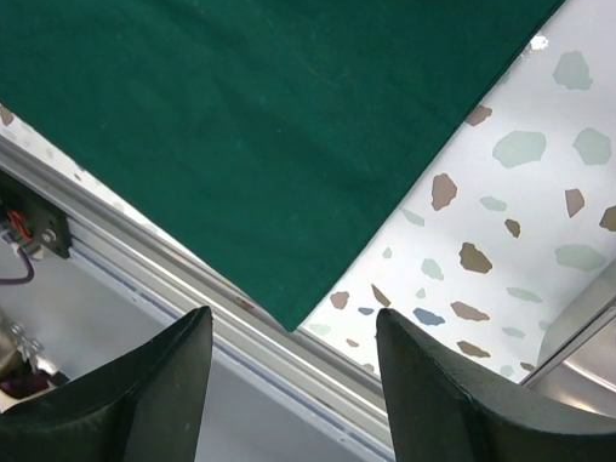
In this picture, how far from the camera is the spot at (368, 317) (centimeters)?
31.1 cm
Going by depth from the camera, is the spot at (543, 317) the nearer one relative to the spot at (610, 153)? Answer yes or no.
no
Depth to the spot at (161, 399), please. (Unit: centimeters)
9.1 cm
Which sits further from the lens, the spot at (543, 267) or the spot at (92, 15)?
the spot at (92, 15)
So how far away from us is the spot at (303, 27) in this picture (centimeters)?
20.9 cm
In three-dimensional space, how far apart are the spot at (543, 317) and the spot at (92, 15) (centimeters)?
29.3 cm
Between the spot at (543, 267) and the spot at (610, 153), what's the distance (centimeters)?
6.3 cm
